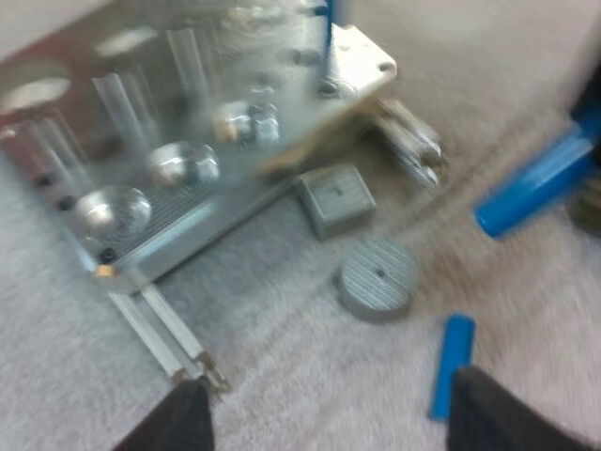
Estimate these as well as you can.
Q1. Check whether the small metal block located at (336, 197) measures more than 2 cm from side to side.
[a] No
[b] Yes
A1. [b] Yes

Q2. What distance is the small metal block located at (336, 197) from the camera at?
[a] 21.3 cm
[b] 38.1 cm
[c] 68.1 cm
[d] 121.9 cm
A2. [b] 38.1 cm

